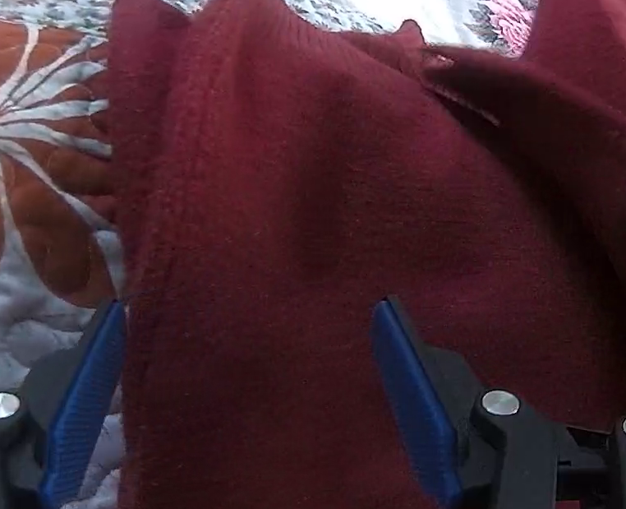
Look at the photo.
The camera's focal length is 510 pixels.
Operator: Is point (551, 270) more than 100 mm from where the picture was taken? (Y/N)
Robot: Y
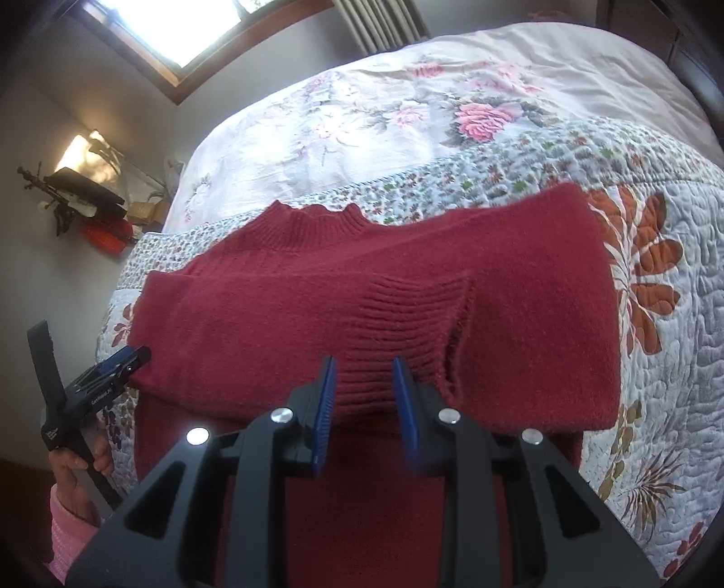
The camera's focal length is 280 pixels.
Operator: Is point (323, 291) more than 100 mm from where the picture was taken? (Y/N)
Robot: Y
